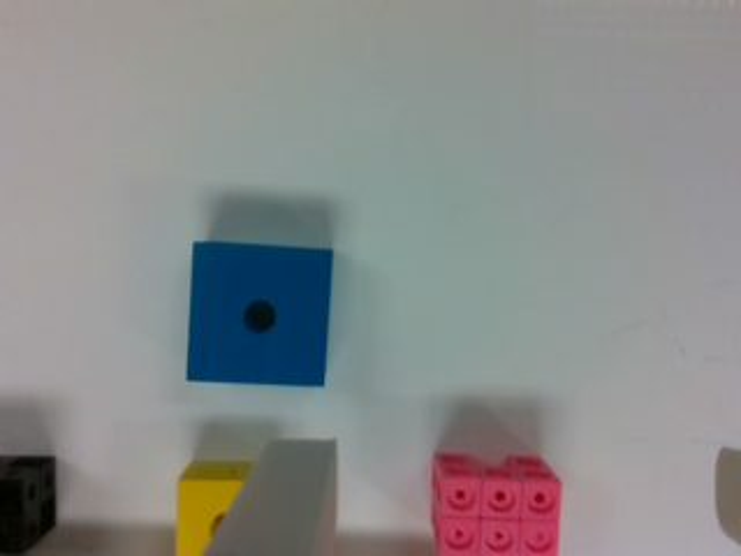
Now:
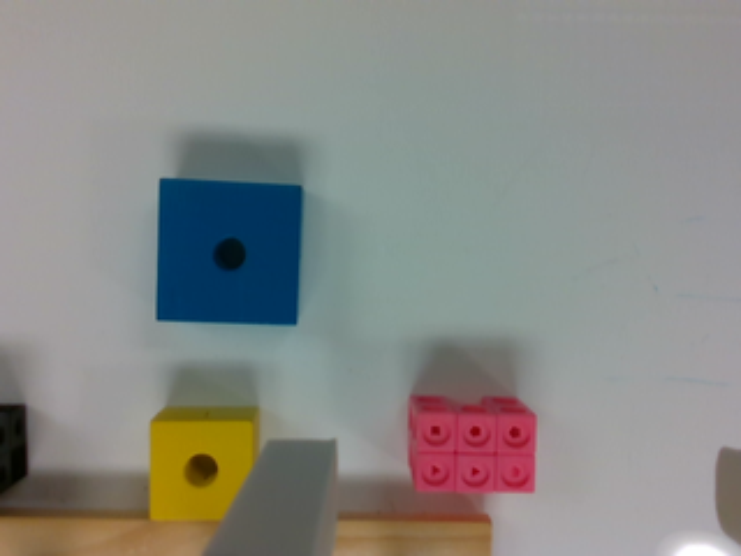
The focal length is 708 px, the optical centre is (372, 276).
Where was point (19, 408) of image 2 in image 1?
[49, 461]
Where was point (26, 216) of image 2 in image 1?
[60, 272]
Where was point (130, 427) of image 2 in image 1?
[158, 480]
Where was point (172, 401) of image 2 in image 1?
[199, 455]
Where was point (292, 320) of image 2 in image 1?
[320, 381]
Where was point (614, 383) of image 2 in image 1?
[638, 444]
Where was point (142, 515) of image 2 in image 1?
out of view
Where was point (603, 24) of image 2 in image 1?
[632, 89]
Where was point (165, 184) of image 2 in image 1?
[198, 247]
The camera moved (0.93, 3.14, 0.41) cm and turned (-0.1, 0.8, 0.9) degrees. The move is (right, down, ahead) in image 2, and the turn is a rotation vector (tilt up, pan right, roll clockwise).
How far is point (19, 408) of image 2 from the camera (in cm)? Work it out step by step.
Same point in image 1: (49, 461)
Lens distortion: small
Without the rotation = (49, 461) rotated by (0.1, -0.8, -0.9) degrees = (40, 466)
Disparity in y = 466 - 408 = 58 px
Pixels from centre = 466 - 276 = 190 px
Depth = (focal length * move down - pixels from centre * move ahead) / disparity = (708 * 3.14 - 190 * 0.41) / 58 = (2223.12 - 77.9) / 58 = 2145.22 / 58 = 37.0 cm
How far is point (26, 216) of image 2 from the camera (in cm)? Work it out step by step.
Same point in image 1: (60, 272)
Lens distortion: small
Without the rotation = (60, 272) rotated by (0.1, -0.8, -0.9) degrees = (48, 276)
Disparity in y = 276 - 216 = 60 px
Pixels from centre = 276 - 276 = 0 px
Depth = (focal length * move down - pixels from centre * move ahead) / disparity = (708 * 3.14 - 0 * 0.41) / 60 = (2223.12 - 0) / 60 = 2223.12 / 60 = 37.1 cm
